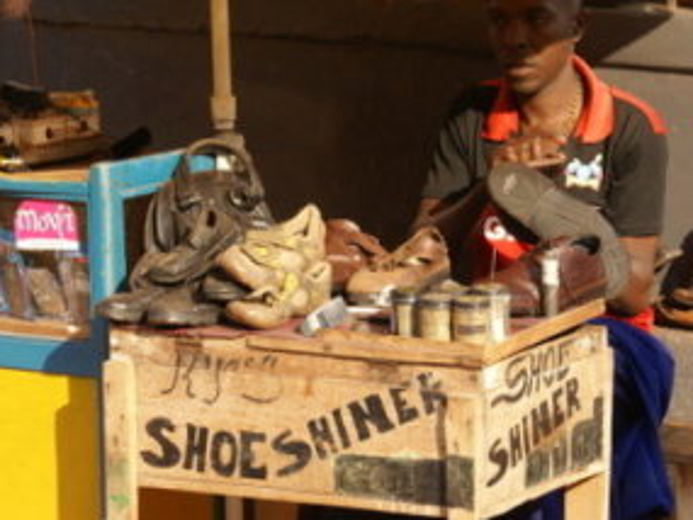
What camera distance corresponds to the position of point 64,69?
37.8 ft

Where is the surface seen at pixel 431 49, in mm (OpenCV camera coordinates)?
(229, -567, 10295)

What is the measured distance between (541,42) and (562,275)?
3.36ft

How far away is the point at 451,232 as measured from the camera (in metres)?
8.77

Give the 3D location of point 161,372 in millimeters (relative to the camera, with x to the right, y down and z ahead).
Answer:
(-373, 228, 7709)

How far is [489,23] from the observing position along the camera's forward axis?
916cm

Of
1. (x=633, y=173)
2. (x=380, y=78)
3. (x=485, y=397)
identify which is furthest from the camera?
(x=380, y=78)

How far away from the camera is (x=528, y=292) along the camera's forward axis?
777 centimetres

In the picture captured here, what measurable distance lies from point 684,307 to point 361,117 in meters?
1.46

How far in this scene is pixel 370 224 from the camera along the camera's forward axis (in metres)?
10.6

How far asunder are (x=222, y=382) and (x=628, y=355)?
1236 millimetres

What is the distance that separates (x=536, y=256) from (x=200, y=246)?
693 millimetres

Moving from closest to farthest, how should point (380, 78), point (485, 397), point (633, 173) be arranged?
point (485, 397), point (633, 173), point (380, 78)

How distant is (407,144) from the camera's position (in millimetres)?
10434

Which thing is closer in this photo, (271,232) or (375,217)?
(271,232)

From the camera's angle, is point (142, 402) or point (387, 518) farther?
point (387, 518)

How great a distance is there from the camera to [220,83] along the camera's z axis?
8.64 m

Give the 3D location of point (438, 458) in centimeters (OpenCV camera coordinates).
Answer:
(18, 38, 731)

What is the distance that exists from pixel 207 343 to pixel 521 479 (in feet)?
2.24

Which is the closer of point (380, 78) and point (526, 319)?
point (526, 319)

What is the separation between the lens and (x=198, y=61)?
11115mm

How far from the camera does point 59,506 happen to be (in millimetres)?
8234

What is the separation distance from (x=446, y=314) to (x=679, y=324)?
2.19m
